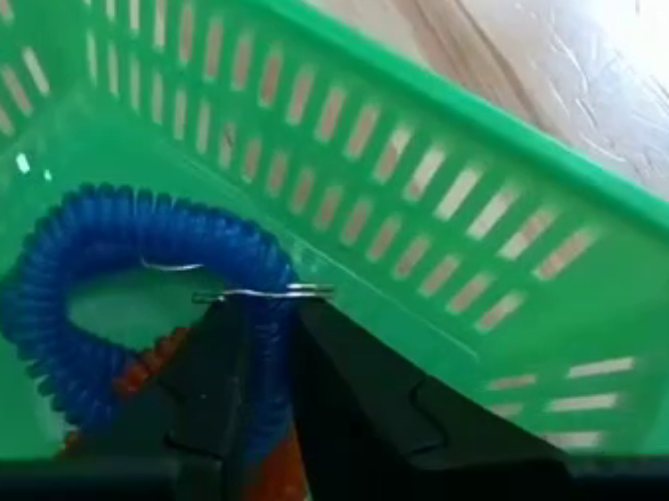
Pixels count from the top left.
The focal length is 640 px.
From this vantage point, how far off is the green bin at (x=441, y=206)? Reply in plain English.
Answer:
Looks like 13.0 centimeters.
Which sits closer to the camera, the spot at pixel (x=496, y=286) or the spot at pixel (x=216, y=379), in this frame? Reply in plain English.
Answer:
It looks like the spot at pixel (x=216, y=379) is nearer.
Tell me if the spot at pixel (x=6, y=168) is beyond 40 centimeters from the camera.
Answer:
No
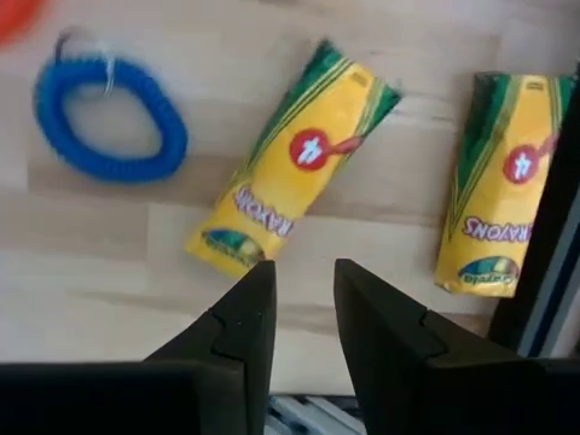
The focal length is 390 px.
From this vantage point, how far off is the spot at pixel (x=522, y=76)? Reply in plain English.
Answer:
Looks like 15.2 centimeters.
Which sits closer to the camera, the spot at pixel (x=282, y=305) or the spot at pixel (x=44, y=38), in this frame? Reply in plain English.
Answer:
It looks like the spot at pixel (x=44, y=38) is nearer.
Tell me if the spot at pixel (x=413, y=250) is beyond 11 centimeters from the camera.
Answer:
Yes
